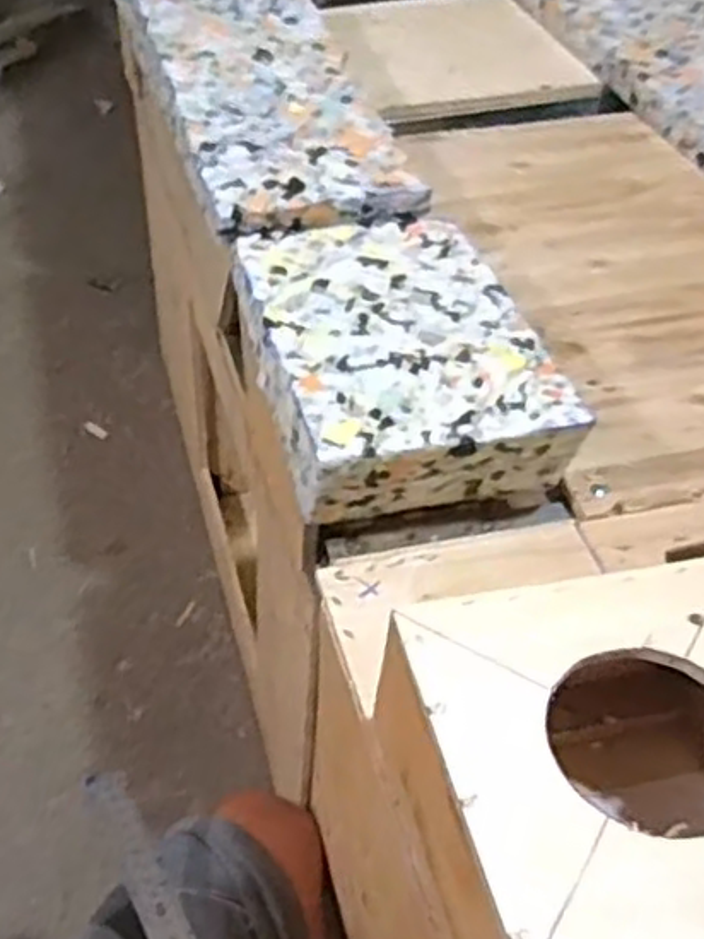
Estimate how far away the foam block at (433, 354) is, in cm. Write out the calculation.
Opposite edges: (253, 381), (571, 383)
Real size ≈ 20.9 cm
Size in the image = √((571 - 253)² + (383 - 381)²) = 318 px
Focal length ≈ 1000 px
Depth = focal length × real size / size in the image = 1000 × 20.9 / 318 = 65.7 cm
